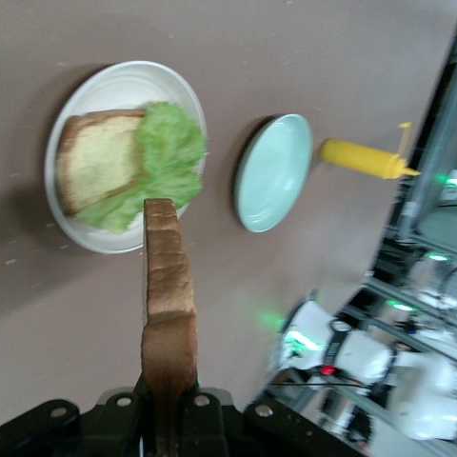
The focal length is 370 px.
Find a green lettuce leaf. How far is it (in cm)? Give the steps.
Pixel: (168, 153)
Endpoints: (118, 232), (193, 119)
Size in the image = √((193 − 118)² + (232 − 119)²) = 136 px
Actual size ≈ 15.4 cm
Depth = focal length × actual size ÷ size in the image = 370 × 15.4 ÷ 136 = 41.9 cm
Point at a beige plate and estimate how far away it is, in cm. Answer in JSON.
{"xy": [107, 80], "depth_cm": 33.4}
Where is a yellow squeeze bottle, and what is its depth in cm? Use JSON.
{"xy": [363, 157], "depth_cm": 72.7}
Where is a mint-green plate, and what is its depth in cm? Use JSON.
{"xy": [272, 171], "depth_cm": 64.2}
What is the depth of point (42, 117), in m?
0.321
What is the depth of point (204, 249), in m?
0.588
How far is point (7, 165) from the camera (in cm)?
31.4
